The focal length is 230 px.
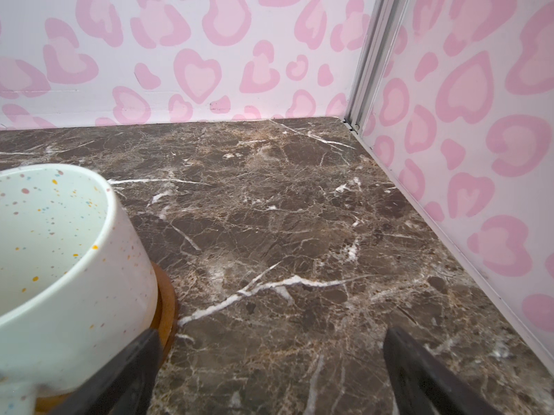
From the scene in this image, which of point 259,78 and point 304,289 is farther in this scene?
point 259,78

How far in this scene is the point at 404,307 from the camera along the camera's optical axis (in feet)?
0.655

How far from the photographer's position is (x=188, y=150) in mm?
327

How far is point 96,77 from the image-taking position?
344mm

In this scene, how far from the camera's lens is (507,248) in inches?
10.35

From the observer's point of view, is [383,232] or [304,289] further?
[383,232]

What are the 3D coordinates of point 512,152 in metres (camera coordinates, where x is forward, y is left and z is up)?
(0.251, -0.247, 0.055)

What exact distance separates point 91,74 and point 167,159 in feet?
0.609

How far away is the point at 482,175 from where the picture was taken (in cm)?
28.0

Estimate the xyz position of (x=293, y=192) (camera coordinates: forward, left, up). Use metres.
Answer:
(0.285, -0.019, 0.017)

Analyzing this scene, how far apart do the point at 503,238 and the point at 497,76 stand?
16.6cm

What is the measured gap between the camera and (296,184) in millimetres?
296

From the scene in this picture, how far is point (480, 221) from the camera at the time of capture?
0.288m

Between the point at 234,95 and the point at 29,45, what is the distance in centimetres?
27.9

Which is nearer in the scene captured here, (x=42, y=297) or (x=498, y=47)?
(x=42, y=297)

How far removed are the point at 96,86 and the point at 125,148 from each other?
0.124 metres

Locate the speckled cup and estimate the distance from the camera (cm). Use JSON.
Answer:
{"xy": [31, 251], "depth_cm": 14.2}

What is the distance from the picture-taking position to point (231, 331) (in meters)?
0.174
